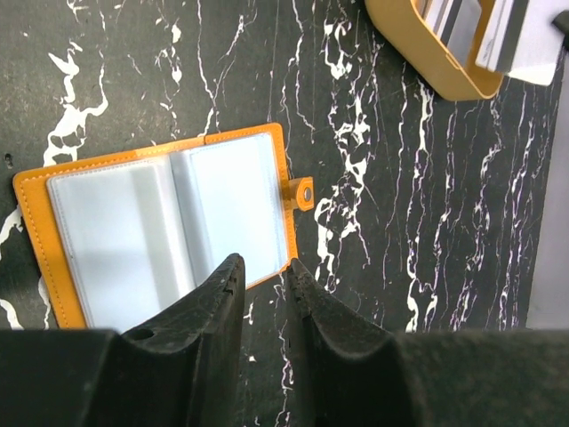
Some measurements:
[request] The point at 196,253 farther than the point at 126,173 by? Report lengths in centimetres.
[reply] 3.1 cm
[request] Where along the depth axis is the point at 542,325, counting from the camera? Report lengths in centimetres.
[reply] 68.4 cm
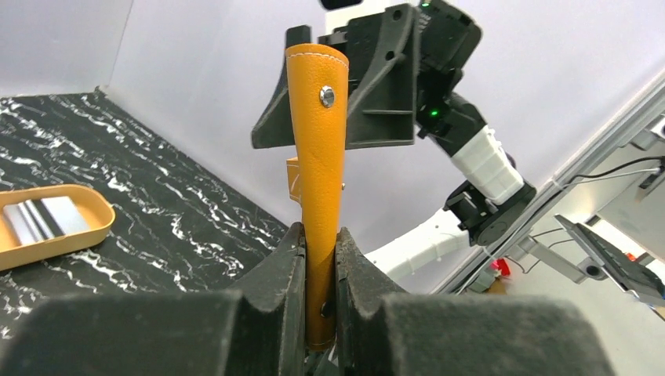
[request] The point at 266,201 farther than the point at 463,117 by? Report lengths in centimetres.
[reply] 51.3 cm
[request] Where along the depth axis is the point at 320,256, counting from the camera? Report lengths in centimetres.
[reply] 11.7 cm
